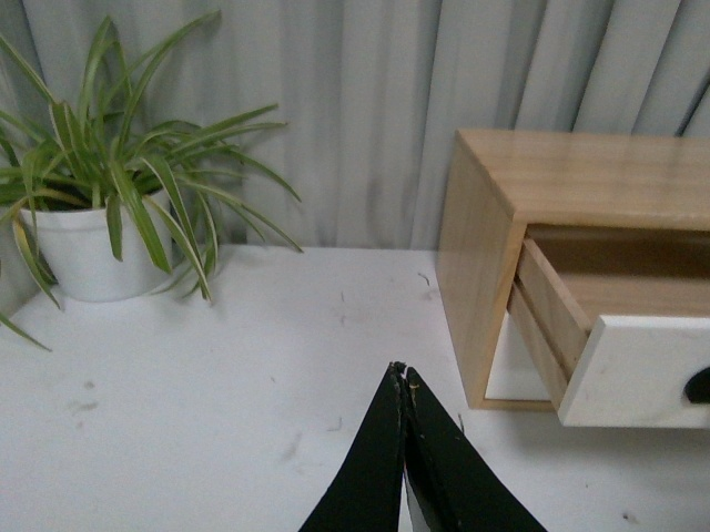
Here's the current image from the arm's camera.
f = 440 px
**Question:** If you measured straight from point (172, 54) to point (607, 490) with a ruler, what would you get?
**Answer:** 0.674 m

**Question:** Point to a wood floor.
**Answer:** no wood floor in view

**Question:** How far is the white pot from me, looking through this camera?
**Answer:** 0.511 m

